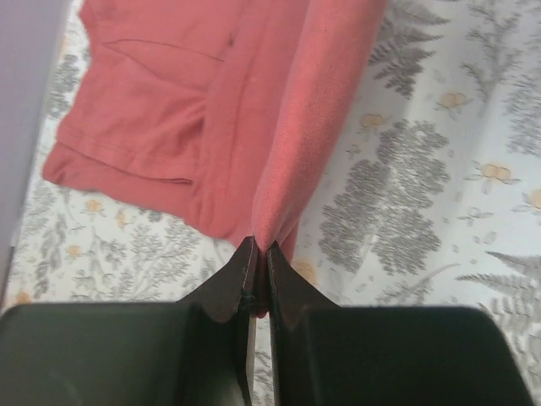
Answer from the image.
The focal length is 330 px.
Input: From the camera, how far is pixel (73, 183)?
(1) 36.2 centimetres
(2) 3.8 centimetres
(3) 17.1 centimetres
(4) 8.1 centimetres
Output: (1) 36.2 centimetres
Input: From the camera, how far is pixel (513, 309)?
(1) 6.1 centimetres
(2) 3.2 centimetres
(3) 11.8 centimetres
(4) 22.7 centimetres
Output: (4) 22.7 centimetres
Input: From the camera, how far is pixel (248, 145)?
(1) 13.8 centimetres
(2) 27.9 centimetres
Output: (2) 27.9 centimetres
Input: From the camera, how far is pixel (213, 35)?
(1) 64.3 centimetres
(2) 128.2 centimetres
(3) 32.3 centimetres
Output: (3) 32.3 centimetres
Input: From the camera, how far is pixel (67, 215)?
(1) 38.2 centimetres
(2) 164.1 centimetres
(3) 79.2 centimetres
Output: (1) 38.2 centimetres
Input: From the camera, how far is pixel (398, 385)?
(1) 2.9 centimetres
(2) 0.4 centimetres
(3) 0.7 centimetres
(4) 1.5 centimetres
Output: (1) 2.9 centimetres
